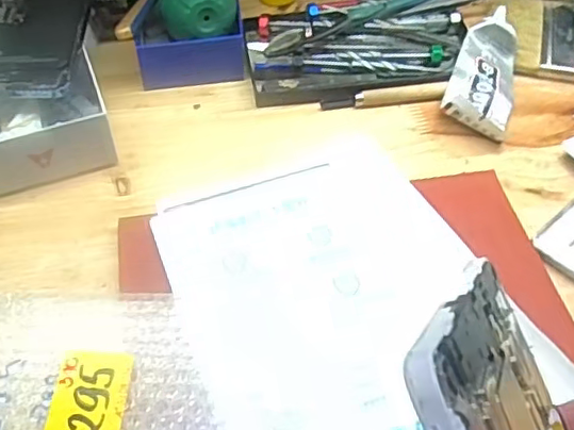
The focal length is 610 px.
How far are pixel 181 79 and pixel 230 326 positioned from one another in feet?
0.73

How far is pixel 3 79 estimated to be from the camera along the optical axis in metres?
0.40

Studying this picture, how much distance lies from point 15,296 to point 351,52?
30.5 centimetres

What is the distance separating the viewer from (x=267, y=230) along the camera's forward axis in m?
0.38

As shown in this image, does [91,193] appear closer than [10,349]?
No

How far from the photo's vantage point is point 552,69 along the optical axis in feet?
1.60

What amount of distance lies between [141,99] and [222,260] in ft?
0.57

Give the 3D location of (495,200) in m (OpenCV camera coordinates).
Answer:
(0.129, -0.009, 0.408)

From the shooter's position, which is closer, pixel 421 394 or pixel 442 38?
pixel 421 394

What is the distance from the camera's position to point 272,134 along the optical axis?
1.472 ft

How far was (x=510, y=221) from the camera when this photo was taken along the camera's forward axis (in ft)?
1.31

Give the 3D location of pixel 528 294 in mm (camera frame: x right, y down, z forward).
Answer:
(132, 44, 363)

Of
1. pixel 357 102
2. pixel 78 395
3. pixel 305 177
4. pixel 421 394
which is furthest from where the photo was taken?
pixel 357 102

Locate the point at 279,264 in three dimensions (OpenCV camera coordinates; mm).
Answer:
(-5, 29, 363)

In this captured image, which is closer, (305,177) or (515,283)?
(515,283)

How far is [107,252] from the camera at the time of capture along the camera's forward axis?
0.38m

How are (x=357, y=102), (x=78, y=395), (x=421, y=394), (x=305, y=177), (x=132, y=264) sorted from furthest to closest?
(x=357, y=102), (x=305, y=177), (x=132, y=264), (x=78, y=395), (x=421, y=394)

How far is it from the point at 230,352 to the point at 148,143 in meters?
0.18

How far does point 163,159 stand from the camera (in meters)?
0.43

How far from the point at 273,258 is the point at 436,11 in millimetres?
271

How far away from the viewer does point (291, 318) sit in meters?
0.34

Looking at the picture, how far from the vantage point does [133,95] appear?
467 millimetres

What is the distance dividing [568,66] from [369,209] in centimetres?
21.1
